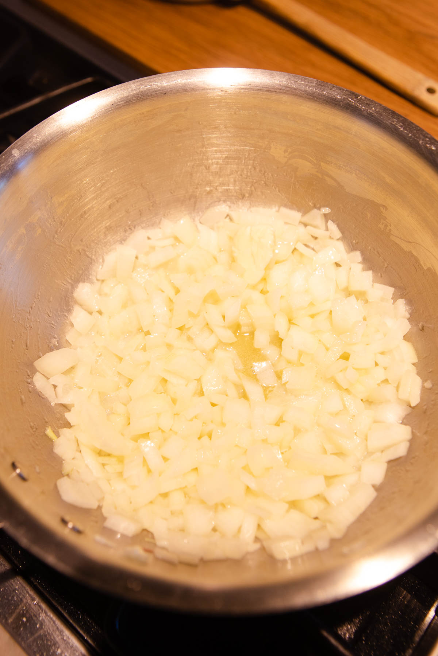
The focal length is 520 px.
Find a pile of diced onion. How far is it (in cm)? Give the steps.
Pixel: (233, 386)
Endpoints: (62, 467), (404, 304)
Span in the image = sqrt((404 - 62)^2 + (467 - 304)^2) = 379 px
Actual span ≈ 18.0 cm
Depth = focal length * actual span / span in the image = 520 * 18.0 / 379 = 24.7 cm
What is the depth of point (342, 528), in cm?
19.8
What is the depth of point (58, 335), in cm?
25.9
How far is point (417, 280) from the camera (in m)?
0.256
